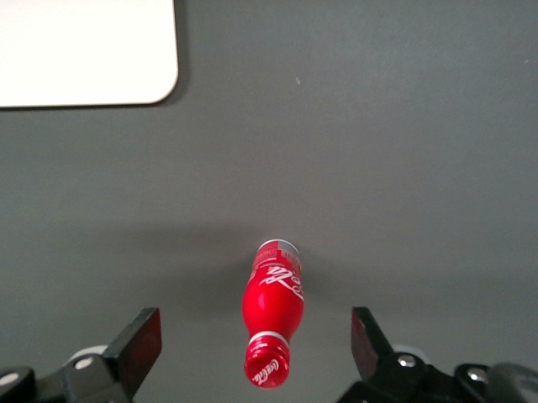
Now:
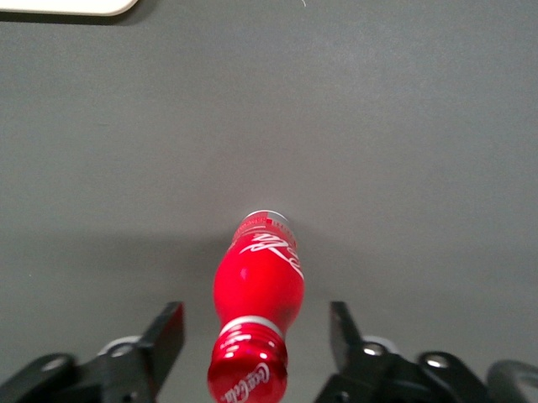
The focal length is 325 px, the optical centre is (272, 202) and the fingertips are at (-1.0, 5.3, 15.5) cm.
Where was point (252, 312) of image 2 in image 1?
[268, 328]
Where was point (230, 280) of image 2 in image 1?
[253, 304]
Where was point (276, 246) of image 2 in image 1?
[283, 278]
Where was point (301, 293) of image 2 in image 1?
[299, 314]
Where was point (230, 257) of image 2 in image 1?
[252, 286]
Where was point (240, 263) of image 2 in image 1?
[259, 292]
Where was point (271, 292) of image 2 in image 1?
[279, 315]
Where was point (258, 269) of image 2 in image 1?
[271, 297]
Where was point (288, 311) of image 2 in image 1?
[290, 327]
